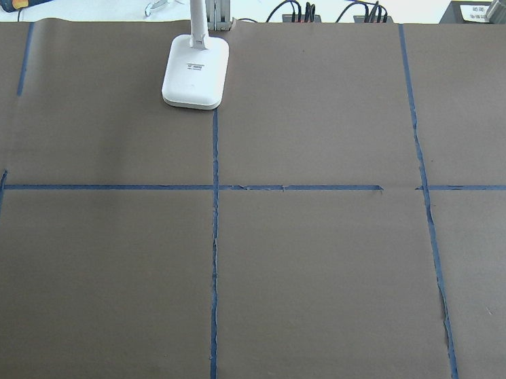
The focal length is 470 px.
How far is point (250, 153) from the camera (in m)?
0.929
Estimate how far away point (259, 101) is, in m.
0.973
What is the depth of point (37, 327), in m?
0.799
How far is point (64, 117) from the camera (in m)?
0.944
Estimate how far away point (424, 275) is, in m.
0.839
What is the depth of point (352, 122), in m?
0.948
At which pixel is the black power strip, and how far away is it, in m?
(375, 17), 1.122 m
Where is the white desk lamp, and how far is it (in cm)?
(194, 77), 96.3 cm
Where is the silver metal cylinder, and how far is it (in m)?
(502, 11), 1.076 m
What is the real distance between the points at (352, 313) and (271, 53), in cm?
57.6
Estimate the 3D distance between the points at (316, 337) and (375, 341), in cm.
10.1
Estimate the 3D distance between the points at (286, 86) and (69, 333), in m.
0.641
